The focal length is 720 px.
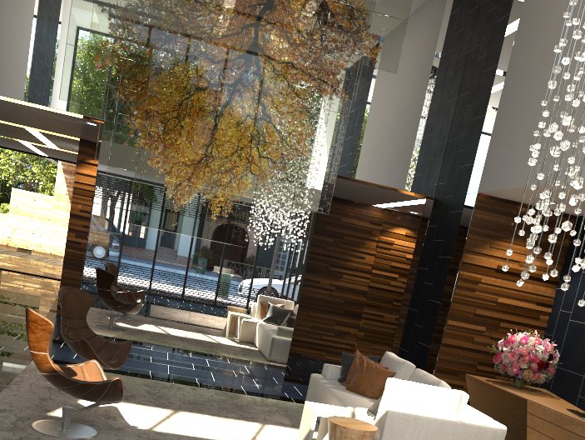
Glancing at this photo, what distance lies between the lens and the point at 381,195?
1106 centimetres

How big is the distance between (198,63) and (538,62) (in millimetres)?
3603

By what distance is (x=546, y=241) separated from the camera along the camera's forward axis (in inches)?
346

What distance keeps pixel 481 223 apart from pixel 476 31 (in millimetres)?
2721

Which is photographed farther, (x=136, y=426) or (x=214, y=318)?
(x=214, y=318)

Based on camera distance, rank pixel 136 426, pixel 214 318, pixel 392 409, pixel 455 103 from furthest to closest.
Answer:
1. pixel 455 103
2. pixel 214 318
3. pixel 136 426
4. pixel 392 409

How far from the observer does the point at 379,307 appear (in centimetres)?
1288

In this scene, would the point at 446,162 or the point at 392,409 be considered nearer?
the point at 392,409

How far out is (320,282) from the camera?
41.7ft

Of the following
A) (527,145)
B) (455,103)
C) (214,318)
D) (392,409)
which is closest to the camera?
(392,409)

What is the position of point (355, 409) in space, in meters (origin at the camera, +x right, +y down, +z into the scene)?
(0.59, 1.71, 6.42)

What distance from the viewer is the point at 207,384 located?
8.35 meters

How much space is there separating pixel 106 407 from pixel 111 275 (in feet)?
10.3

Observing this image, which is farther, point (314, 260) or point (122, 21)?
point (314, 260)

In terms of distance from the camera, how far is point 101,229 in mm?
9220

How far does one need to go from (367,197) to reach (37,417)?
7.20 meters

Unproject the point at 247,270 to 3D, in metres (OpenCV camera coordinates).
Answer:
(-0.59, 0.65, 9.54)

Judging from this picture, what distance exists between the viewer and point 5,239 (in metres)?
17.7

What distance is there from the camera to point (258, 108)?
867 cm

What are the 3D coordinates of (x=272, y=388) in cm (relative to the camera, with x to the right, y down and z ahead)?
(-25, 209, 891)

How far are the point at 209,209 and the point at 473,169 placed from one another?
3.17 m

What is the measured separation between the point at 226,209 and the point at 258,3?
2207mm

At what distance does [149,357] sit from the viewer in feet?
30.5
